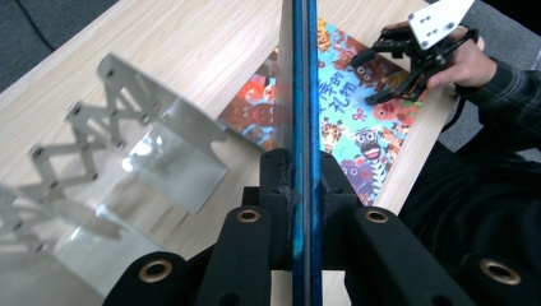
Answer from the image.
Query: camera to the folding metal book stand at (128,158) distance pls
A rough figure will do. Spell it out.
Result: Four hundred nine millimetres.
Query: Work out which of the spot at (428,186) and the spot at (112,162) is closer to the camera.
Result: The spot at (112,162).
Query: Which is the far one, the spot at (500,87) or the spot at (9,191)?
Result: The spot at (500,87).
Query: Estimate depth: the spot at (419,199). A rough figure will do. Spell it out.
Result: Five hundred sixteen millimetres.
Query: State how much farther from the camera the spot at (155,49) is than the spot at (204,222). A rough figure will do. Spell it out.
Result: Seventy-two millimetres.
